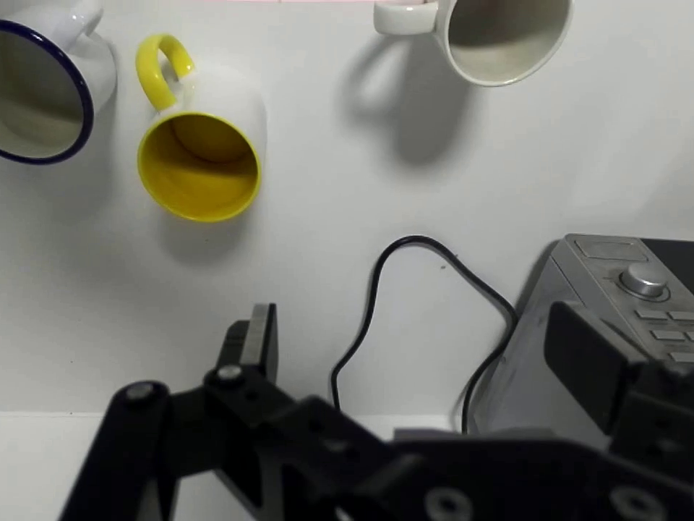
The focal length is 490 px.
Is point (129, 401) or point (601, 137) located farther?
point (601, 137)

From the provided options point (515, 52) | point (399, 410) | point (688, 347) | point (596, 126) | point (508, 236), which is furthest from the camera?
point (399, 410)

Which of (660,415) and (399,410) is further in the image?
(399,410)

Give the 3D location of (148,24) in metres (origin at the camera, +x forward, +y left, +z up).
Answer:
(0.352, 0.145, 0.172)

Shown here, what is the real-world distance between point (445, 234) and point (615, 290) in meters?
0.152

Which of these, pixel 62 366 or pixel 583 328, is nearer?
pixel 583 328

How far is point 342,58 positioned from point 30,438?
1.917 feet

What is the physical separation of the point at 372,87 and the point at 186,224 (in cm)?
21.1

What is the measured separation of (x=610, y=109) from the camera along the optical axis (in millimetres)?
435

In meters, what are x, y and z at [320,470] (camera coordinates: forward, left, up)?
(0.080, 0.004, -0.034)

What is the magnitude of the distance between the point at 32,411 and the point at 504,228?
0.608m

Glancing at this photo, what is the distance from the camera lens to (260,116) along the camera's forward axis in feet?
1.232

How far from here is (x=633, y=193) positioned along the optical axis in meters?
0.490

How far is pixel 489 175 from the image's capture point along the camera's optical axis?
1.514ft

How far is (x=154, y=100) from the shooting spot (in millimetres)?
300

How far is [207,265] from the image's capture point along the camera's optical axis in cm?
49.1

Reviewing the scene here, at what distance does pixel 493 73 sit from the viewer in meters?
0.311

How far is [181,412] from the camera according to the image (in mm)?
108

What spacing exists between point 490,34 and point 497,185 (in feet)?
0.524

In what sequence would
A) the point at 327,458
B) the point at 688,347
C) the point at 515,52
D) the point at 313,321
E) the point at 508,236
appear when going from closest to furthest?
the point at 327,458 → the point at 515,52 → the point at 688,347 → the point at 508,236 → the point at 313,321

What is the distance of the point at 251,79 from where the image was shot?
38.5 centimetres

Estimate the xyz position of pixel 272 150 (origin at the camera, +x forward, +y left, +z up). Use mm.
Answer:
(423, 64, 95)

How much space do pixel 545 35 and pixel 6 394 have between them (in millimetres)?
673
